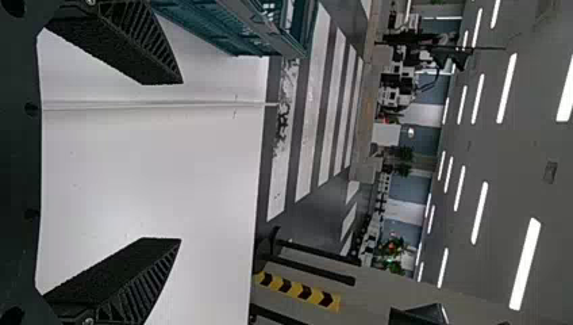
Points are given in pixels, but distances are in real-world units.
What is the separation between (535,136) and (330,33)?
3064 millimetres

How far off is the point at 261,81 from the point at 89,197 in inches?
18.49

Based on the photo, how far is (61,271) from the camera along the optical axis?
0.345 m

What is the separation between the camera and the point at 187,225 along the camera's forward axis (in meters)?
0.546

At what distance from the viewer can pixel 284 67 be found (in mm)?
2593

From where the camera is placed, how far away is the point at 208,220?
1.990 ft

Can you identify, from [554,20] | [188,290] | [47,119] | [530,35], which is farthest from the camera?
[530,35]

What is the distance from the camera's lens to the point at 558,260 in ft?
9.496

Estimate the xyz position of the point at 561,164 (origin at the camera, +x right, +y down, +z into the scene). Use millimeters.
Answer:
(2973, 37, 3144)

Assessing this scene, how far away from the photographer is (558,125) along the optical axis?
3.354m

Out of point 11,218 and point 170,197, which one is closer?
point 11,218

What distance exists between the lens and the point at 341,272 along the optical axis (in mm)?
2987

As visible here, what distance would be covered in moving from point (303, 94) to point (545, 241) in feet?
10.200

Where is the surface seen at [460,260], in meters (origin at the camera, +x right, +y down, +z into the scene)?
(3.915, 2.247, 6.561)

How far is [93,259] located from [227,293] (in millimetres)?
411

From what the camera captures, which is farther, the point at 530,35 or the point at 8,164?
the point at 530,35

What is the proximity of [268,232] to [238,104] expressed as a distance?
2.441 meters

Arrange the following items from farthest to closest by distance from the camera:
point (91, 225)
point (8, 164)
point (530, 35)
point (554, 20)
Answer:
1. point (530, 35)
2. point (554, 20)
3. point (91, 225)
4. point (8, 164)

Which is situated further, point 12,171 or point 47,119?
point 47,119

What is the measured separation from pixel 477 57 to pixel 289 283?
8.917 m

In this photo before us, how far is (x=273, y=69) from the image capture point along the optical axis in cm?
241.8

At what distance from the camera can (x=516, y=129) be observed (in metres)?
4.602

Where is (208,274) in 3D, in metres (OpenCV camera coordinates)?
(-0.170, 0.247, 0.637)
